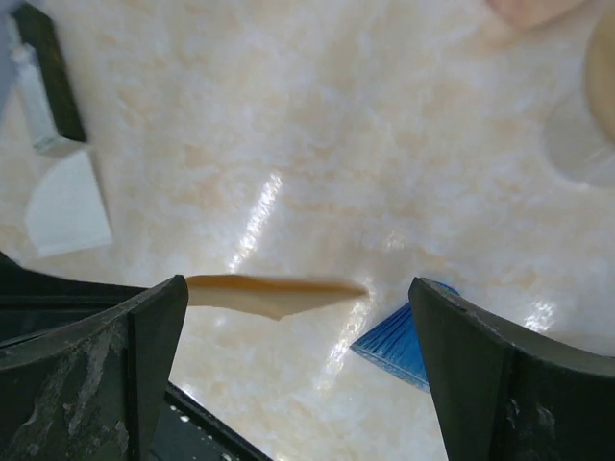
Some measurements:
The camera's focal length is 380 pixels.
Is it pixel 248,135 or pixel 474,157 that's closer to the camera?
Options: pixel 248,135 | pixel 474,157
pixel 474,157
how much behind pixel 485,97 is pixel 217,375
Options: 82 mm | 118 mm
82 mm
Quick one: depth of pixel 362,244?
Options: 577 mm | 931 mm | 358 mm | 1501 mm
358 mm
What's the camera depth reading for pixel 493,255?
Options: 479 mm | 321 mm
321 mm
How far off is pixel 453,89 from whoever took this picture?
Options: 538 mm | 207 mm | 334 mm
334 mm
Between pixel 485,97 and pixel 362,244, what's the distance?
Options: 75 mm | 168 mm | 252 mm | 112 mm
168 mm
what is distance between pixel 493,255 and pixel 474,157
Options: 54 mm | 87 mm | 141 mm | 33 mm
87 mm
